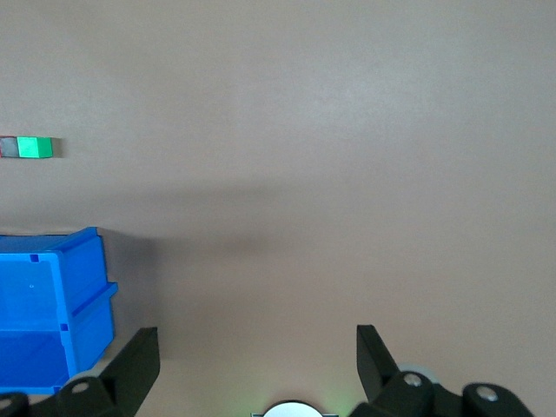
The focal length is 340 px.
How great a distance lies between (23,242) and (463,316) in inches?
32.36

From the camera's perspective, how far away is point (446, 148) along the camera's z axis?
1.890ft

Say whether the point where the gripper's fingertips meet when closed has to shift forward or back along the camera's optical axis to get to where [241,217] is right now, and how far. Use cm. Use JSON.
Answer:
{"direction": "forward", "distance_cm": 46.2}

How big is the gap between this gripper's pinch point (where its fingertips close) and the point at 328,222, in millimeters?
467

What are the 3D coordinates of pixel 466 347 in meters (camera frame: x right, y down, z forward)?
(0.369, 0.271, 0.658)

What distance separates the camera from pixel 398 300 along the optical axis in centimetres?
64.4

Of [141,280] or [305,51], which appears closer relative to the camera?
[305,51]

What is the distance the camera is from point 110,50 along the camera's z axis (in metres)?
0.573

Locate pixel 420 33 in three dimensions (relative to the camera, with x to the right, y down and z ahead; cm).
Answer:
(22.7, -28.5, 53.7)

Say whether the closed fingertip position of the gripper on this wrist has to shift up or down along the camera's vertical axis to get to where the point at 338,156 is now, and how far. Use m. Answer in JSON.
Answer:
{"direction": "up", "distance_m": 0.153}

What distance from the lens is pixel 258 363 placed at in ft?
2.282

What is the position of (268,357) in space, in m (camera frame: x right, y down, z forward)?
(-0.025, 0.304, 0.690)

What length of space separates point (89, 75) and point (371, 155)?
1.687 ft

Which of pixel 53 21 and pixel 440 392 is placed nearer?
pixel 440 392

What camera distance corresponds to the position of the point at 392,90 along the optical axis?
0.560 meters

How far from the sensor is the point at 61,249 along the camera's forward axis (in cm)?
53.5

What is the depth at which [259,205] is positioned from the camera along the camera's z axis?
61.9 cm

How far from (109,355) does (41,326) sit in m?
0.151

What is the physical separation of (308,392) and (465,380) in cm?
31.8

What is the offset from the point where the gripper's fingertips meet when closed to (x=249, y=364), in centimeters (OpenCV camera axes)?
(-5.3, 26.2, 53.3)

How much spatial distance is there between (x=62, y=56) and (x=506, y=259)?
0.874 metres

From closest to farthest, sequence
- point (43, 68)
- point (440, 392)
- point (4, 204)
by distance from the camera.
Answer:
point (440, 392) → point (43, 68) → point (4, 204)

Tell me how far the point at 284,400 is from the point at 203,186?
48.4 cm

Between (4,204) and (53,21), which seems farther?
(4,204)

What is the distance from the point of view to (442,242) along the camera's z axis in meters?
0.613

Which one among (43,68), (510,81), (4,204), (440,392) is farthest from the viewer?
(4,204)

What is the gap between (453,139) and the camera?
0.572 meters
